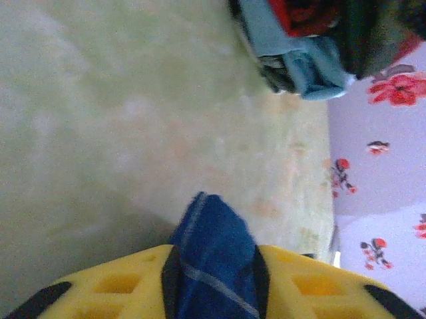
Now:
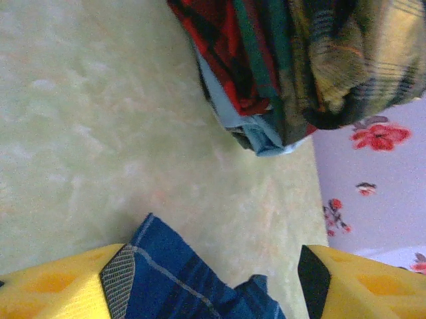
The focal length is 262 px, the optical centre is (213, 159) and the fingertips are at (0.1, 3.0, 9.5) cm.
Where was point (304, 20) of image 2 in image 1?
out of view
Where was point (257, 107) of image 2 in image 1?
[316, 23]
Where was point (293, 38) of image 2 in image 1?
out of view
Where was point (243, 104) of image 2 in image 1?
[298, 15]
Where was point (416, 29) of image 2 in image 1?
out of view
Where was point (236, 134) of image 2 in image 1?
[269, 70]
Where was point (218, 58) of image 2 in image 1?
out of view
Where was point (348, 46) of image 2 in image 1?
out of view
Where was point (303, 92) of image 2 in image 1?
out of view
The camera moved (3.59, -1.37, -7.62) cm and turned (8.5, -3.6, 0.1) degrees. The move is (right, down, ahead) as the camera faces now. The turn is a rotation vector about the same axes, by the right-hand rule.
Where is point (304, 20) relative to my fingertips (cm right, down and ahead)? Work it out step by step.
In image 1: out of view, so can't triangulate
Depth by eye ≈ 18.1 cm
Right of the camera = (x - centre x) × depth / focal length = (304 - 213) × 18.1 / 262 = 6.3 cm
Down from the camera = (y - centre y) × depth / focal length = (20 - 159) × 18.1 / 262 = -9.6 cm
Offset = (right, down, depth) - fingertips = (6.3, -9.6, 18.1) - (0.1, 3.0, 9.5) = (6.2, -12.6, 8.6) cm
If I closed now, would that point be between the fingertips? no
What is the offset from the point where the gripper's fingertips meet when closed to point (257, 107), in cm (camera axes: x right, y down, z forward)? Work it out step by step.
In image 1: (316, 23)
Lens distortion: small
Without the rotation = (316, 23) rotated by (-8.5, 3.6, -0.1) degrees = (328, 66)
Parallax in x = 328 - 257 = 71 px
Pixels from centre = 328 - 213 = 115 px
Depth = (focal length × move right - pixels from centre × move ahead) / parallax = (262 × 3.59 - 115 × (-7.62)) / 71 = (940.58 - (-876.3)) / 71 = 1816.88 / 71 = 25.6 cm
Right of the camera = (x - centre x) × depth / focal length = (257 - 213) × 25.6 / 262 = 4.3 cm
Down from the camera = (y - centre y) × depth / focal length = (107 - 159) × 25.6 / 262 = -5.1 cm
Offset = (right, down, depth) - fingertips = (4.3, -5.1, 25.6) - (0.1, 3.0, 9.5) = (4.2, -8.1, 16.1) cm
If I closed now, would that point be between the fingertips? no
